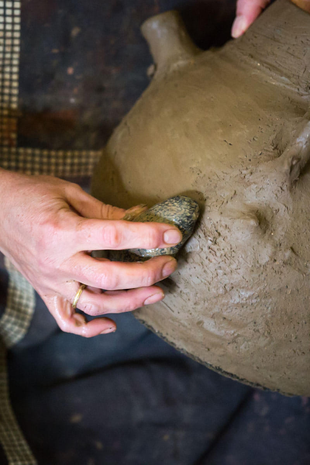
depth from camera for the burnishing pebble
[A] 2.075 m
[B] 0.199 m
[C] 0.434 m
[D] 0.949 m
[C] 0.434 m
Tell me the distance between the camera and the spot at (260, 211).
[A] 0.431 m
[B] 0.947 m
[A] 0.431 m
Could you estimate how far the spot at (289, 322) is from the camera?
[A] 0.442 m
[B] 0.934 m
[A] 0.442 m
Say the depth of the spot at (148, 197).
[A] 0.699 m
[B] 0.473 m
[B] 0.473 m
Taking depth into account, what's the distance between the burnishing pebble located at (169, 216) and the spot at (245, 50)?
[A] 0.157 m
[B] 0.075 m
[A] 0.157 m
